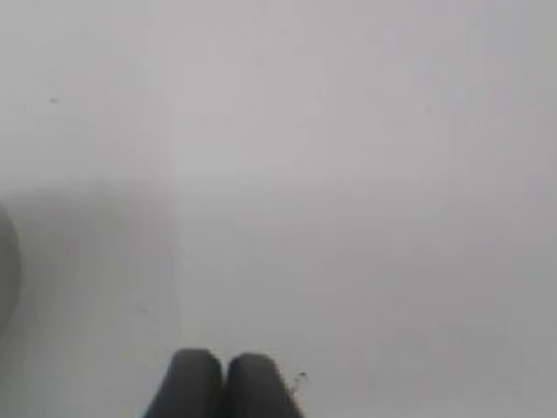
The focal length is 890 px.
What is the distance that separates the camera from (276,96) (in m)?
0.336

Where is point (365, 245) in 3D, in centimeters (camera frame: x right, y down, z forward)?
(3.1, 1.3, 31.9)

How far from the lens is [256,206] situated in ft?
1.059

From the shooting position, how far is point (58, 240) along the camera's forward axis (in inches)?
12.51

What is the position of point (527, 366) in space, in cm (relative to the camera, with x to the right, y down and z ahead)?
(8.4, 5.4, 30.8)

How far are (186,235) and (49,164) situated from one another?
0.191 feet

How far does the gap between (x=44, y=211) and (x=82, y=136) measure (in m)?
0.032

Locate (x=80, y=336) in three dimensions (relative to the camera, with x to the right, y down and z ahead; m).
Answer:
(-0.069, 0.045, 0.308)

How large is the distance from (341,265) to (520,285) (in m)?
0.062

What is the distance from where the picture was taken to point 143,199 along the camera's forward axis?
323 mm

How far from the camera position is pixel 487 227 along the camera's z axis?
0.322 metres

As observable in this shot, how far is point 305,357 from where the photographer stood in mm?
307

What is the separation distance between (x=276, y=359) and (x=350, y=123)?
9.2 centimetres

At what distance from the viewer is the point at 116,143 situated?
329 mm

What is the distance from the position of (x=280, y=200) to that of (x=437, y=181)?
57mm

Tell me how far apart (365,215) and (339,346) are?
0.049 m

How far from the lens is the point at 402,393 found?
0.304 meters

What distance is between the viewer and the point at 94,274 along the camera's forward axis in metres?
0.314
